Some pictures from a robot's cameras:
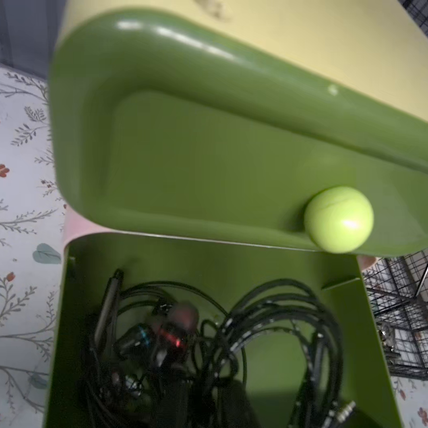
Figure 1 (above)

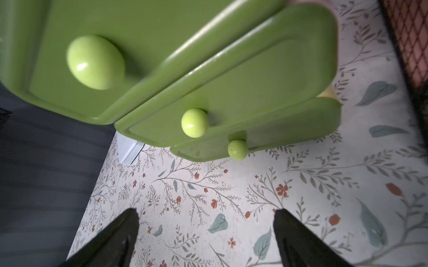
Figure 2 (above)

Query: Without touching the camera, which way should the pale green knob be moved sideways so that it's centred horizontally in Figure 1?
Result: left
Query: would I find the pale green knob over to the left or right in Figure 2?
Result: left
